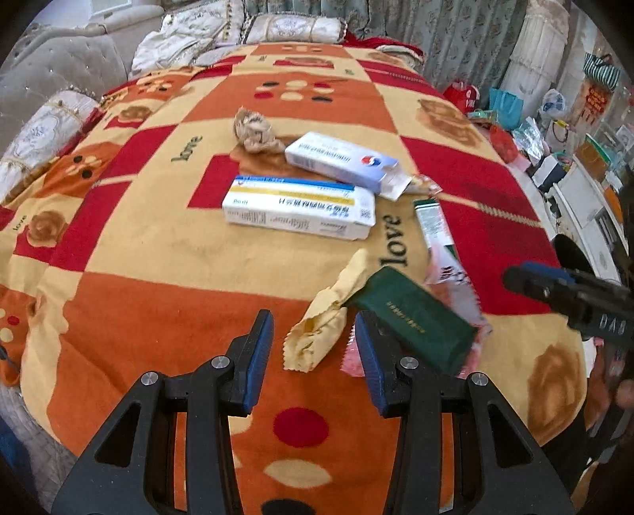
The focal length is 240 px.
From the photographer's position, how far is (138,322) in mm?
149

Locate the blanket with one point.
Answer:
(159,301)

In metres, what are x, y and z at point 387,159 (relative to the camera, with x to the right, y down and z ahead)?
(0.070, -0.095, 0.212)

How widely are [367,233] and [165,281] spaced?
167mm

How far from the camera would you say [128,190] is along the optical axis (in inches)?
8.66

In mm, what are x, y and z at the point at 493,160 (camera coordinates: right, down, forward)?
(315, -173, 317)

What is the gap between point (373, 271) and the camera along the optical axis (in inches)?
7.34

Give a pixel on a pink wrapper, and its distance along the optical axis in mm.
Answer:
(456, 285), 133 mm

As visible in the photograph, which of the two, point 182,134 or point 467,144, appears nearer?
point 182,134

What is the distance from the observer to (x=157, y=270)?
0.567 ft

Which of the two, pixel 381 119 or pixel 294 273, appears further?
pixel 381 119

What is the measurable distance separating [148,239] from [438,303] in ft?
0.80

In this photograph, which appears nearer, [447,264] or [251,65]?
[447,264]

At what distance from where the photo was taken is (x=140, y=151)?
261 mm

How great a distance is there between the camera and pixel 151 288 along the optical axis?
0.16 m

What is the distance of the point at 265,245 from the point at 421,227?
132mm

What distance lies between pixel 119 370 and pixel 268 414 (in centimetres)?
12.0

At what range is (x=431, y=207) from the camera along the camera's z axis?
197mm

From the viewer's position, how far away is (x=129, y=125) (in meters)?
0.51

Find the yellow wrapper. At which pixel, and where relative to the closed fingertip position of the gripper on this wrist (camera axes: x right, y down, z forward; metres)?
(323, 321), offset (0.006, 0.004, 0.018)
